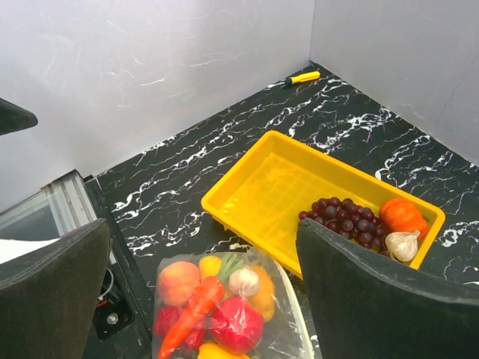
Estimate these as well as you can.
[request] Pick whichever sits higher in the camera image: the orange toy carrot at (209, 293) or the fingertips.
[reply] the fingertips
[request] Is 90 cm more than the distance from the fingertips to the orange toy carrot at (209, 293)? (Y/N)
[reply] Y
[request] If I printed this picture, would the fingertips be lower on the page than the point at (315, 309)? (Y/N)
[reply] N
